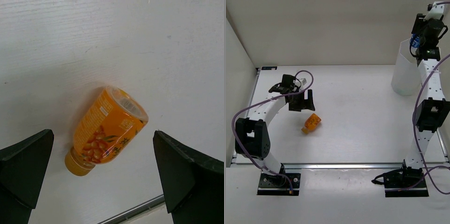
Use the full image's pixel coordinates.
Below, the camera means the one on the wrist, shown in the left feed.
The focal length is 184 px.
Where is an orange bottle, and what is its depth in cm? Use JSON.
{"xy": [105, 130], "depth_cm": 19.3}
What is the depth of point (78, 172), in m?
0.235
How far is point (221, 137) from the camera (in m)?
0.371
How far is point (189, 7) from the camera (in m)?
0.239
